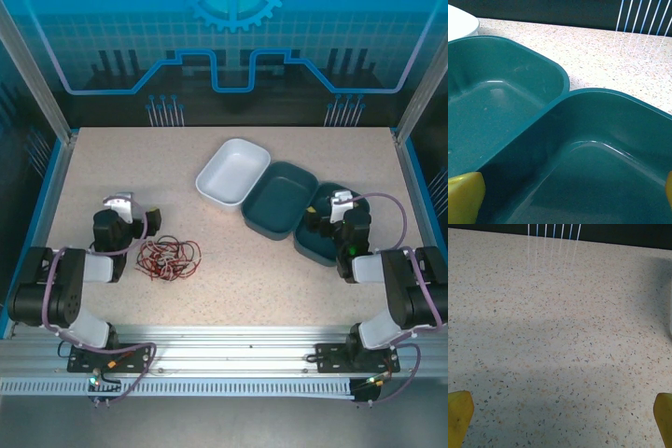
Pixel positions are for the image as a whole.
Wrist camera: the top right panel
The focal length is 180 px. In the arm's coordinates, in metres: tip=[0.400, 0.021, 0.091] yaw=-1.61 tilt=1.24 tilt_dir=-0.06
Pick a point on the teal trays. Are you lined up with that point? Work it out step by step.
Teal trays: pixel (617, 95)
Going straight down, the gripper lands at: (568, 221)
Gap right in the image: about 0.038 m
Gap up in the image: about 0.078 m
Image right, in the arm's axes = (cos(yaw), sin(yaw)) = (cos(-1.61), sin(-1.61)) = (-0.039, -0.999)
Image up, in the arm's axes = (-sin(yaw), cos(yaw)) = (0.999, -0.039)
Move = gap right * image right + gap up * image up = 0.038 * (-0.039, -0.999) + 0.078 * (0.999, -0.039) = (0.076, -0.041) m
Goal = tip + move = (0.400, 0.021) + (0.076, -0.041) = (0.476, -0.020) m
Distance to move = sqrt(0.076^2 + (-0.041)^2) = 0.086 m
Lined up (within 0.02 m)? 0.086 >= 0.02, so no
